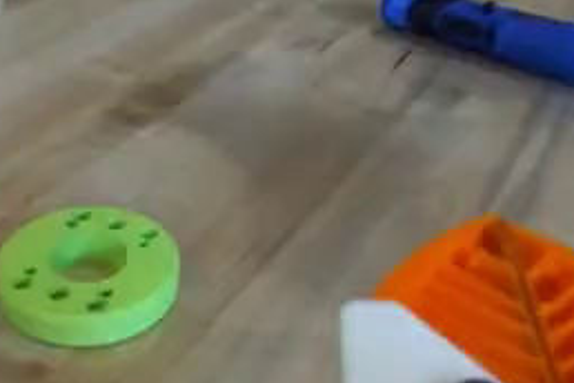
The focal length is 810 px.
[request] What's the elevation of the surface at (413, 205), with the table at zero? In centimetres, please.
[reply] 0.0
